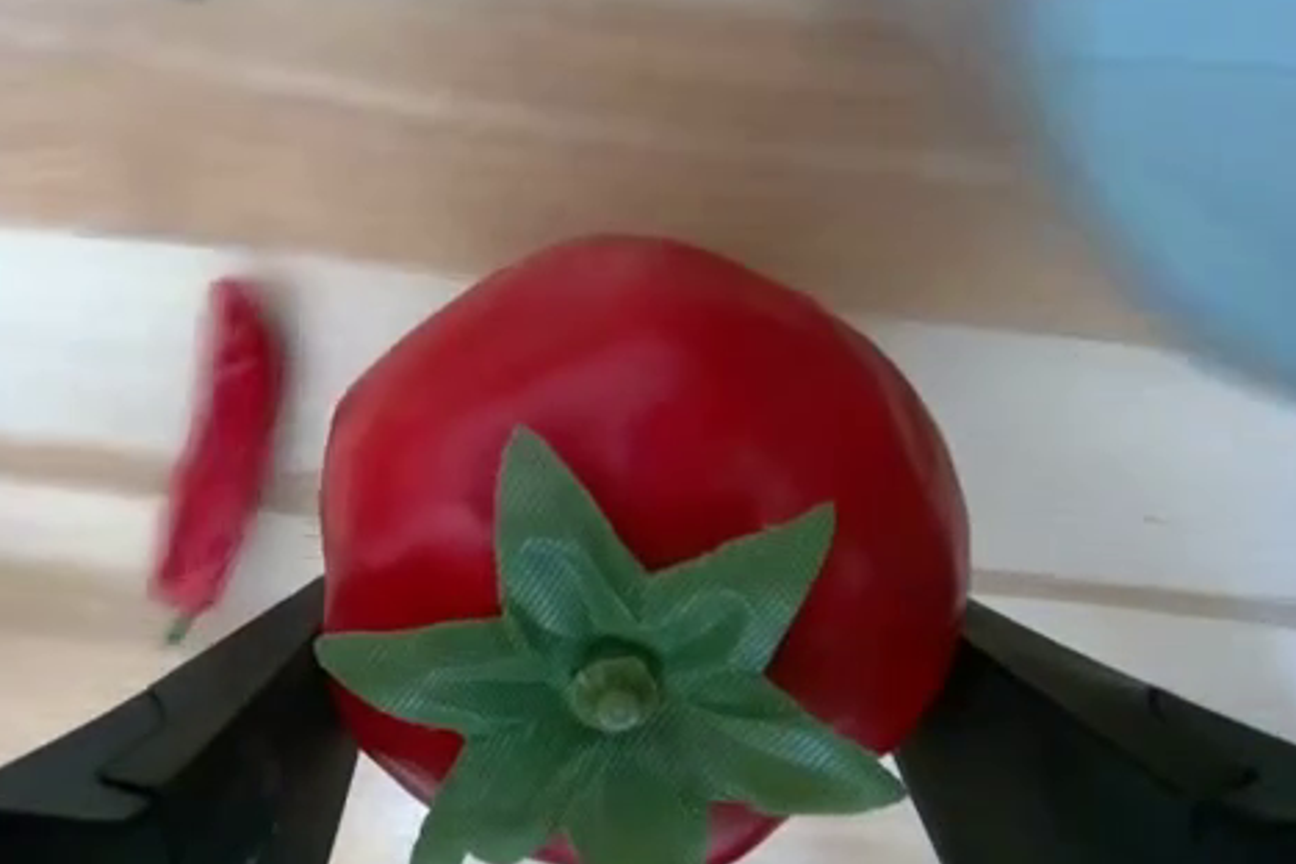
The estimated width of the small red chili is 12 mm.
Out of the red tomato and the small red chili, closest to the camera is the red tomato.
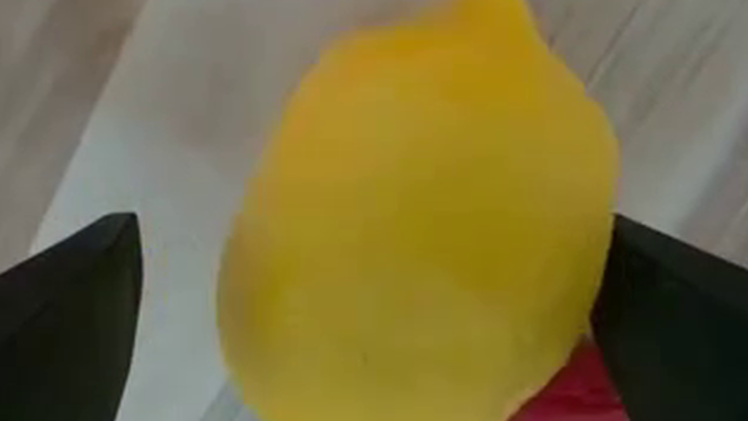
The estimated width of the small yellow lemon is 56 mm.
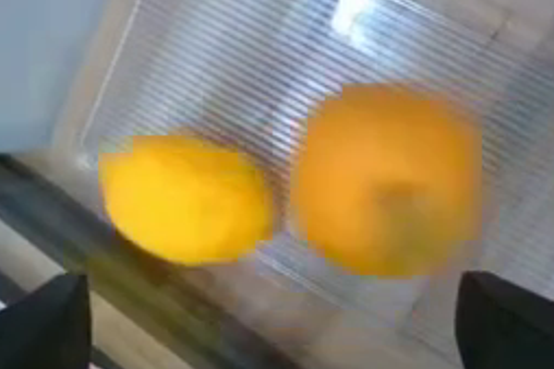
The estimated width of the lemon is 63 mm.
